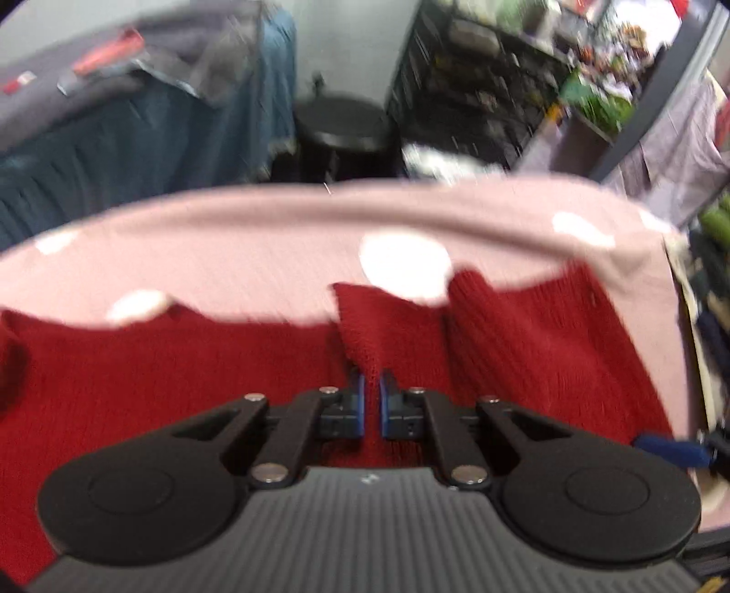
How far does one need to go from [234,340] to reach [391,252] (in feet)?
0.417

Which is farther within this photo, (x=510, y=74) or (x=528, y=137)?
(x=528, y=137)

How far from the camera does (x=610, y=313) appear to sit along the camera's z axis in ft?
0.612

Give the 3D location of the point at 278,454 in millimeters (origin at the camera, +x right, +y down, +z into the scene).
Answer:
(-20, 35, 68)

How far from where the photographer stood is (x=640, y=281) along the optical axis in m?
0.248

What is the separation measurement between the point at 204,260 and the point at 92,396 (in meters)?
0.122

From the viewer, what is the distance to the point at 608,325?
0.609 ft

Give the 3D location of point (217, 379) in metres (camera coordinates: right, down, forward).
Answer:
(-0.071, 0.039, 0.146)

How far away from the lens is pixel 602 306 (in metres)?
0.187

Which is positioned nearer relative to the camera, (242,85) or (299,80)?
(242,85)

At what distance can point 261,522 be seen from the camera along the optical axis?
4.8 centimetres

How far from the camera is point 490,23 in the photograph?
526 mm

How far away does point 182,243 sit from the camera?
22.2 cm

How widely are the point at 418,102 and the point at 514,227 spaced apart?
63.4 centimetres

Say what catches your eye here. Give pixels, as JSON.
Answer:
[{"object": "red sweater", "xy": [369, 324]}]

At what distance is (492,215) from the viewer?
0.257 metres

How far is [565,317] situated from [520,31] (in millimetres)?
759
